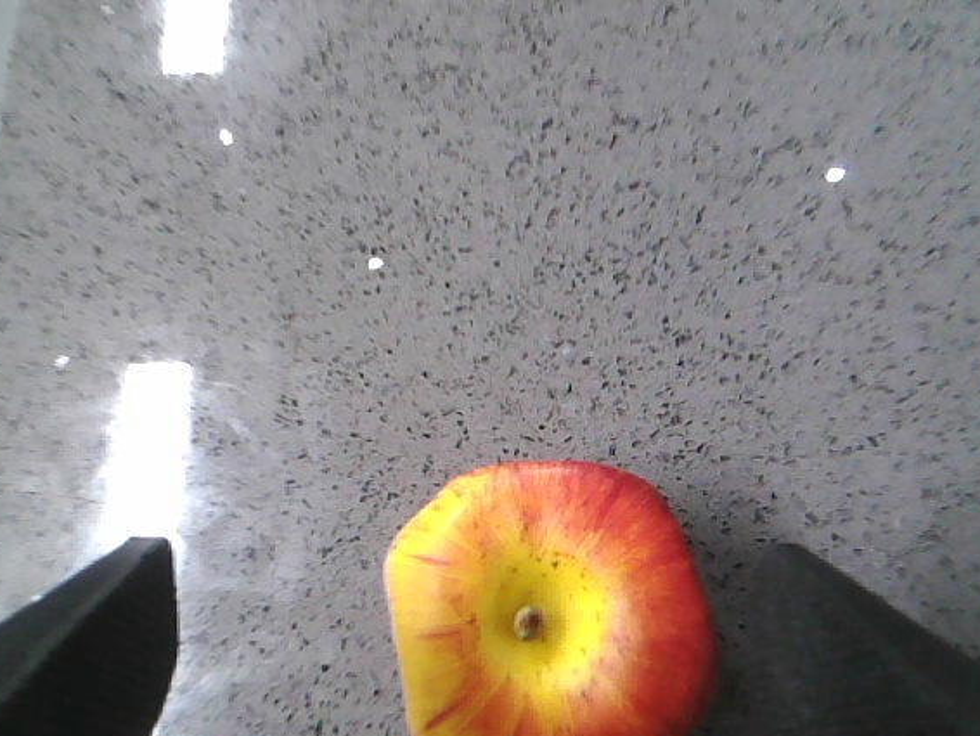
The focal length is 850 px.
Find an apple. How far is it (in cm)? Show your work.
Pixel: (554, 631)
Opposite edges: (397, 650), (705, 600)
Size in the image = sqrt((705 - 397)**2 + (650 - 600)**2) = 312 px
True size ~ 5.8 cm
Distance = focal length * true size / size in the image = 850 * 5.8 / 312 = 15.8 cm
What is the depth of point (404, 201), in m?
0.258
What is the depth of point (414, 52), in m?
0.272
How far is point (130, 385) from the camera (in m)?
0.253
